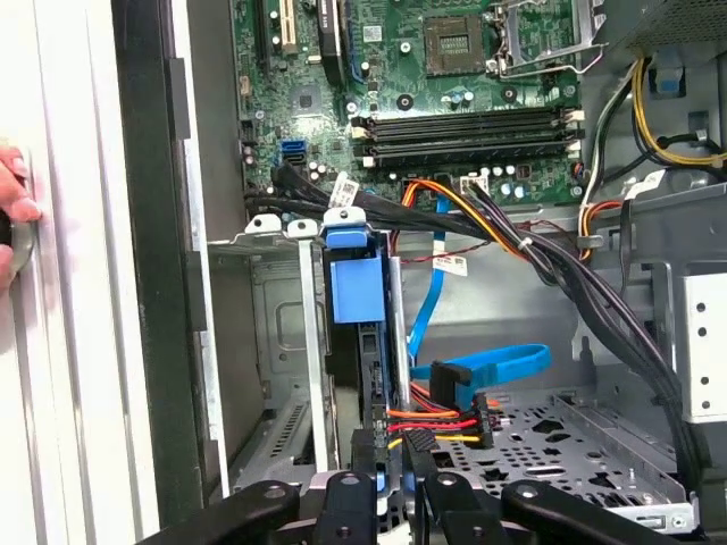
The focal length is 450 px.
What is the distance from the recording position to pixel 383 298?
19.2 cm

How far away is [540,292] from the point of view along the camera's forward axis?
345 millimetres

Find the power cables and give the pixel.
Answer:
(439,422)

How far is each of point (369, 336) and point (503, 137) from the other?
19.9 centimetres

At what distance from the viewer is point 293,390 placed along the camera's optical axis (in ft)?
1.136

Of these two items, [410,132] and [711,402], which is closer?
[711,402]

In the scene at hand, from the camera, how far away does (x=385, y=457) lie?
19.0cm

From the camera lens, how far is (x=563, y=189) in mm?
325

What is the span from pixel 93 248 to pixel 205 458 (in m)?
0.248

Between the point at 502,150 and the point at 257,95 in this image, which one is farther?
the point at 257,95

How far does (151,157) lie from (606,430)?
298 mm

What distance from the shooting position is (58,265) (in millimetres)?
354

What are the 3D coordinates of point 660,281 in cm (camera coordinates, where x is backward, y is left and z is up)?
(-26.0, -17.4, -0.2)

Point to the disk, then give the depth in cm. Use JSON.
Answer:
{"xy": [349, 284], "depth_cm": 18.8}

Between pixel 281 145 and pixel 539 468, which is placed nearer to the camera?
pixel 539 468

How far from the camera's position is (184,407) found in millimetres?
175

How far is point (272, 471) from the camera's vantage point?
0.220 m

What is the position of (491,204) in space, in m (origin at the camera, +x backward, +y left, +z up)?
(-0.280, -0.081, 0.045)

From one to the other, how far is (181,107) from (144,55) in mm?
22
